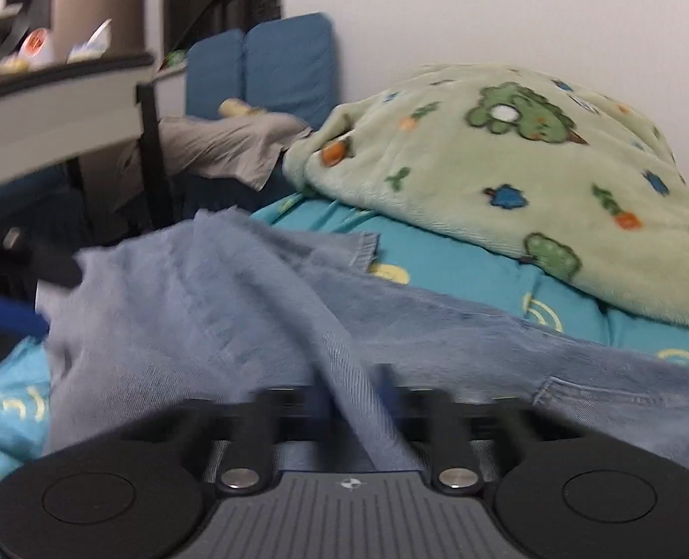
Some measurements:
Q1. Find a grey cloth and give the pixel.
A1. [231, 145]

Q2. closest to cam between the blue cushion @ [286, 66] and the point at [630, 218]? Use a full sentence.
A2. Of the blue cushion @ [286, 66] and the point at [630, 218], the camera is closer to the point at [630, 218].

